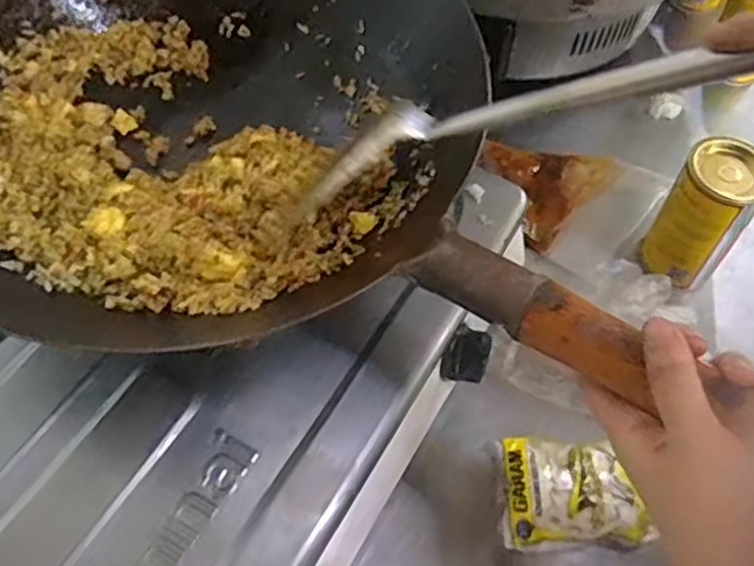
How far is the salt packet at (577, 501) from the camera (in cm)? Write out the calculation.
Opposite edges: (501, 529), (654, 530)
Real size ≈ 11.6 cm
Size in pixels = sqrt((654 - 501)^2 + (530 - 529)^2) = 153 px
Focal length ≈ 700 px
Distance from the camera = focal length * real size / size in pixels = 700 * 11.6 / 153 = 53.1 cm
